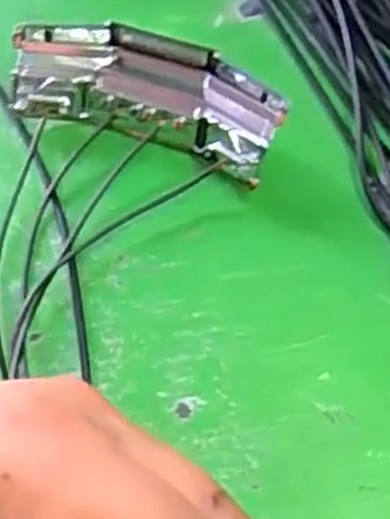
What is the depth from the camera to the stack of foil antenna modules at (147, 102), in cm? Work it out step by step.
Opposite edges: (10, 38), (283, 122)
True size across the view ≈ 10.2 cm
Size in pixels = √((283 - 10)² + (122 - 38)²) = 286 px
Focal length ≈ 850 px
Distance = focal length · true size / size in pixels = 850 · 10.2 / 286 = 30.3 cm
